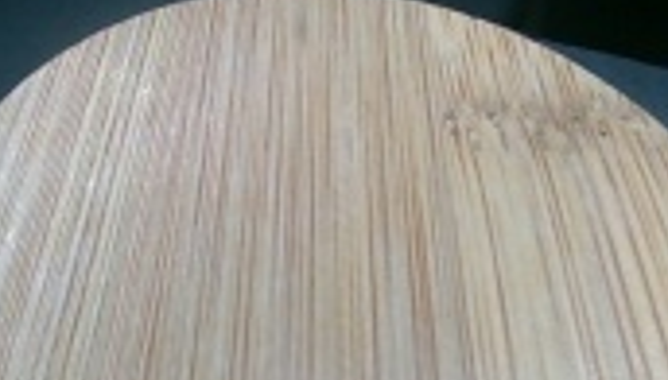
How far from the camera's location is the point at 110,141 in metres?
0.080

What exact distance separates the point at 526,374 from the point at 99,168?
4.2cm

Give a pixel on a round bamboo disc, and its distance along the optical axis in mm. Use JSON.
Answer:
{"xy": [351, 300], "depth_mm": 71}

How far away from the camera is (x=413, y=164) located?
0.082 metres

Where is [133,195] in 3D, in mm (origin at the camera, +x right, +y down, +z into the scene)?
(-18, 1, 76)

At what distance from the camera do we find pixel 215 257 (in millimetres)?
73

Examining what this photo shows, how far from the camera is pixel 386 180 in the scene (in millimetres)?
80

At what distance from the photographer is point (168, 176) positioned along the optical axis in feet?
0.255

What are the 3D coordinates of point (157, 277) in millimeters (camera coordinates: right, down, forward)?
(-15, 7, 71)

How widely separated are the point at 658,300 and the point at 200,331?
3.9cm

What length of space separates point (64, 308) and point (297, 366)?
20 millimetres

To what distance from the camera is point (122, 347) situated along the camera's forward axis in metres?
0.066

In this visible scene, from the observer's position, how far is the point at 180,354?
66 millimetres

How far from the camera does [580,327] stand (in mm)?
72
